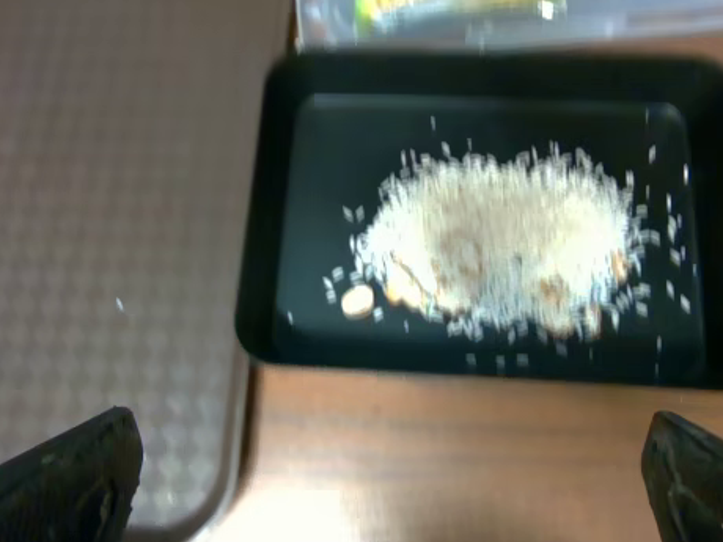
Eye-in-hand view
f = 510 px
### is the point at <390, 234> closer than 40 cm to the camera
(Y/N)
Y

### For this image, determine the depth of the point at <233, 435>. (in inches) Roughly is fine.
Around 11 in

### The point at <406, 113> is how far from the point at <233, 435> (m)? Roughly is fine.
Around 0.22 m

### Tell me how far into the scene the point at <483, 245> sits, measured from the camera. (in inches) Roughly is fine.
Around 12 in

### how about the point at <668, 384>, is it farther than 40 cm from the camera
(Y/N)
N

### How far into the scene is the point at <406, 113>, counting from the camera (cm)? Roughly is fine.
Around 32 cm

